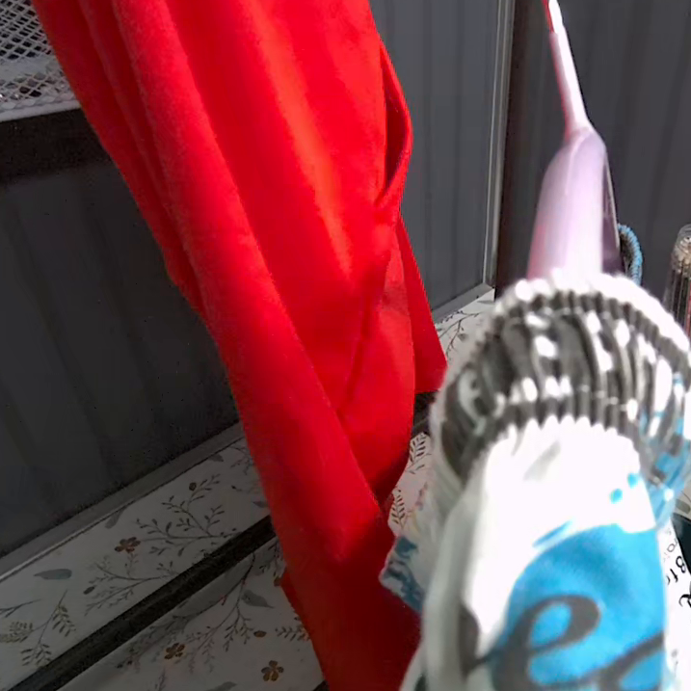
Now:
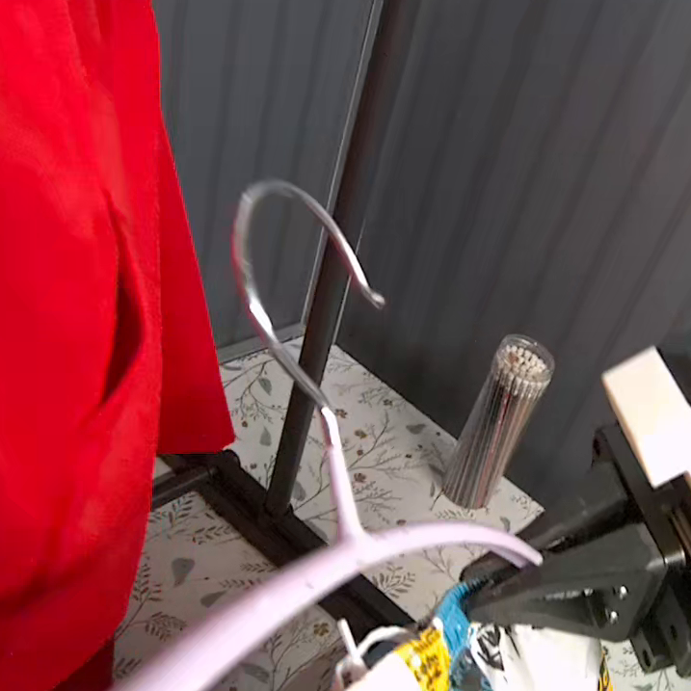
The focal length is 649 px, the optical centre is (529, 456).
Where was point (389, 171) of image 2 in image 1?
[540, 108]
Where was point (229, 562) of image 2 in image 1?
hidden
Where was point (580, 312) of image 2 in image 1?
out of view
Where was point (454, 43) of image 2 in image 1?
out of view
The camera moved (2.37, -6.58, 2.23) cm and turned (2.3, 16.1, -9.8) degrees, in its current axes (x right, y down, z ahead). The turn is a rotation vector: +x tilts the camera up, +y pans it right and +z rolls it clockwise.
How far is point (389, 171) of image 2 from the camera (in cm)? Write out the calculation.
Match in image 1: (540, 108)
Lens distortion: small, but non-square pixels can throw off triangulation
Estimated depth ≈ 82.8 cm
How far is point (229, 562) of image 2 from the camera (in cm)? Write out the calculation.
Match in image 1: hidden, so can't triangulate
Estimated depth ≈ 60.9 cm
